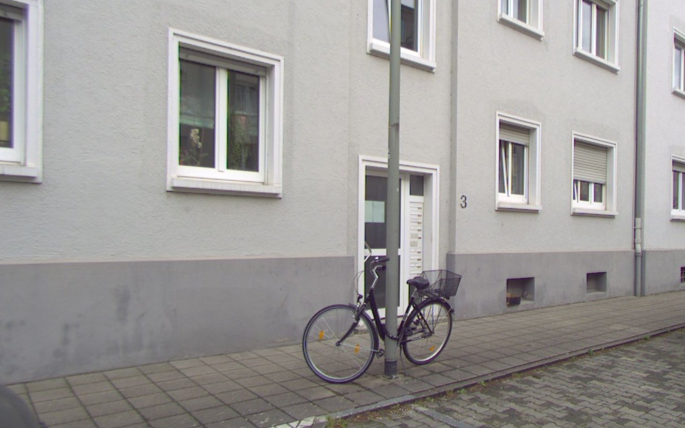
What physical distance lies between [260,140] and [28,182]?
234cm

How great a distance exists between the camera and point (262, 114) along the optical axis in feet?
21.4

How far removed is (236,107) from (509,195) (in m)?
5.04

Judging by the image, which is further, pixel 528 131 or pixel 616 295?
pixel 616 295

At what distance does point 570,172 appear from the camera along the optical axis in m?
10.0

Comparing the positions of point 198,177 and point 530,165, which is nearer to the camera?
point 198,177

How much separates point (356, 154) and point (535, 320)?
147 inches

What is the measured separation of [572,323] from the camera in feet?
25.4

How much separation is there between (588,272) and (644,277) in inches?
88.1

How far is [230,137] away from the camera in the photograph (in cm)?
652

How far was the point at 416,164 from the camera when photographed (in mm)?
7835

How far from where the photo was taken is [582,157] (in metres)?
10.6

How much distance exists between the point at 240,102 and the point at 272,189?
1.16 meters

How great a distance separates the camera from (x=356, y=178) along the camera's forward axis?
721cm

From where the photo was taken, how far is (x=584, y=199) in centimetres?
1069

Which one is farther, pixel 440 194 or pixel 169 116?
pixel 440 194

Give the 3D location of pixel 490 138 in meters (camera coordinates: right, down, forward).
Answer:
(2.48, -1.21, 8.62)

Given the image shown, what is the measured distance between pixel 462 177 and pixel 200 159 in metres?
4.01

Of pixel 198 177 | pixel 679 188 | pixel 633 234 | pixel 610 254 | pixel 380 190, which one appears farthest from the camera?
pixel 679 188

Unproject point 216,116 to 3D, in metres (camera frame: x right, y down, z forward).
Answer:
(-1.40, -1.06, 6.20)

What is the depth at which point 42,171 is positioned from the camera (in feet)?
16.6

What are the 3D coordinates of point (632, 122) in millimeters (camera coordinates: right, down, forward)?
(6630, -2022, 11510)

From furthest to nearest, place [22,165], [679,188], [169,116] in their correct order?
[679,188] > [169,116] > [22,165]
